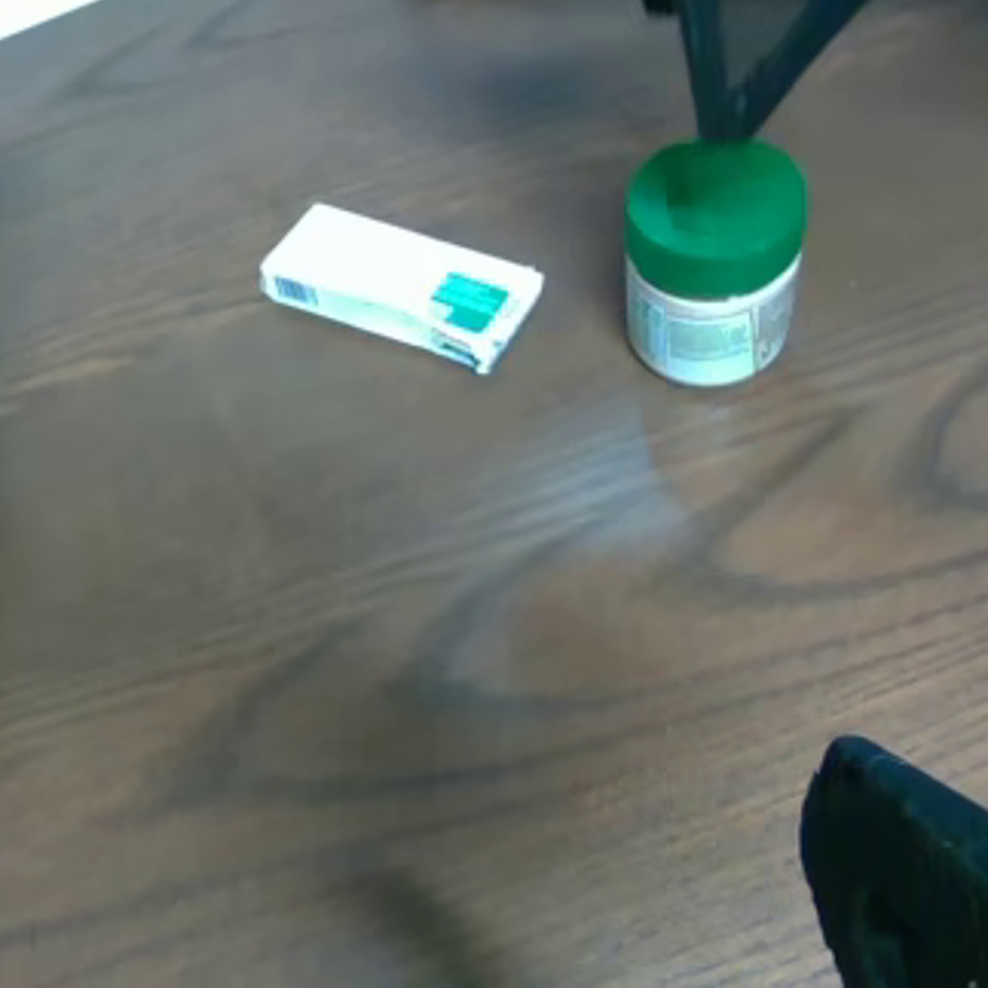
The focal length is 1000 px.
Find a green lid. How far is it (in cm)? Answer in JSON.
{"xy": [717, 197], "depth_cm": 36.7}
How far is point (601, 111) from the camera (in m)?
0.53
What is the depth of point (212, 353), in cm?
48.6
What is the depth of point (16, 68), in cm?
66.2
